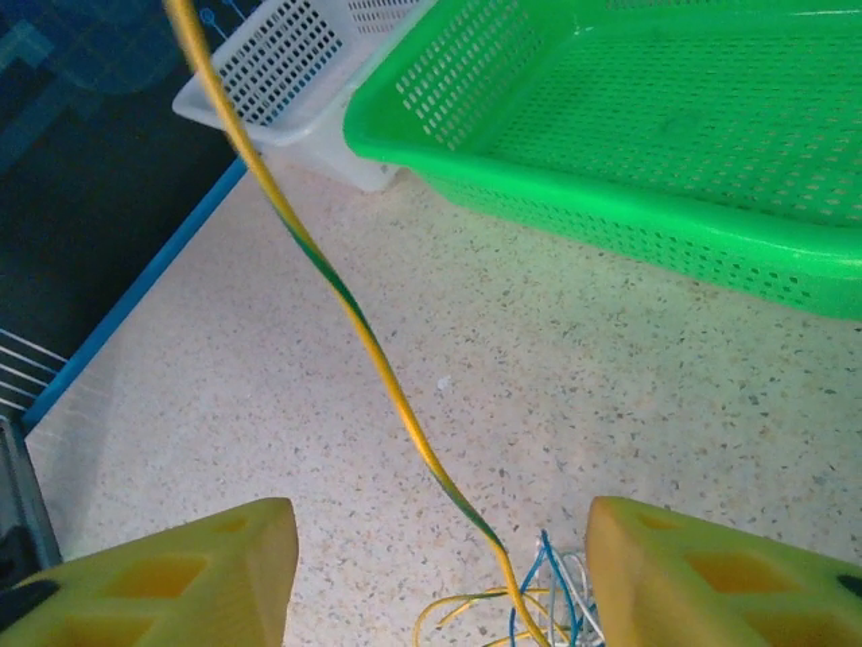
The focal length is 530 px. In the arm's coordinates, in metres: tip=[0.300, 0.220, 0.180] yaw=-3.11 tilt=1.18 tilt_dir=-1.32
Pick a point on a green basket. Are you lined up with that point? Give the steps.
Green basket: pixel (680, 135)
Spot straight below the gripper: (639, 642)
Offset right in the picture ~ 0.093 m
Offset up in the picture ~ 0.266 m
Picture right, in the arm's axes = (cos(yaw), sin(yaw)) = (cos(-3.11), sin(-3.11)) = (-1.000, -0.032)
Picture up, in the arm's axes = (-sin(yaw), cos(yaw)) = (0.032, -1.000)
Move = offset right * picture right + offset up * picture up = 0.093 * (-1.000, -0.032) + 0.266 * (0.032, -1.000) = (-0.084, -0.269) m
Goal = tip + move = (0.300, 0.220) + (-0.084, -0.269) = (0.216, -0.049) m
Distance to move = sqrt((-0.084)**2 + (-0.269)**2) = 0.282 m
Lined up (within 0.02 m)? 0.282 >= 0.02, so no
